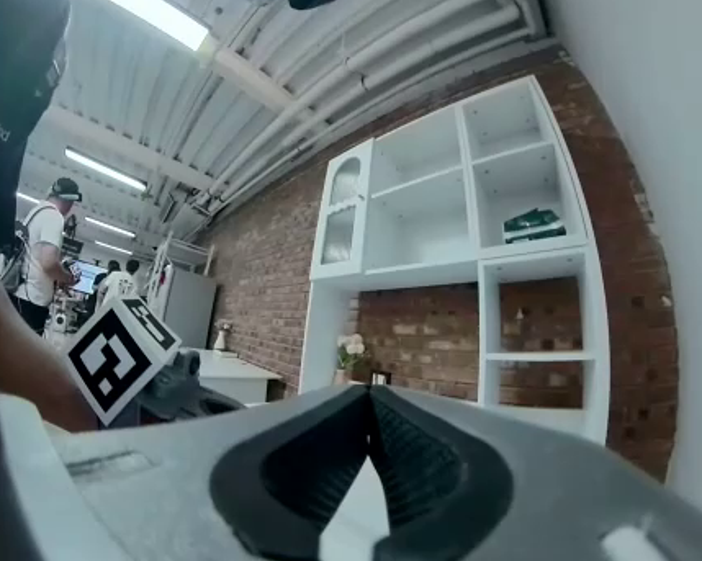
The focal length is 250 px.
lens-to-surface at (344, 246) distance - 3.4 ft.
the surface at (393, 254) distance from viewpoint - 3.5 ft.
the surface at (277, 61) z distance from camera - 5.2 ft.
distance between the surface at (277, 61) and the surface at (372, 94) - 3.1 ft.
viewer distance to the surface at (372, 94) - 4.8 ft.
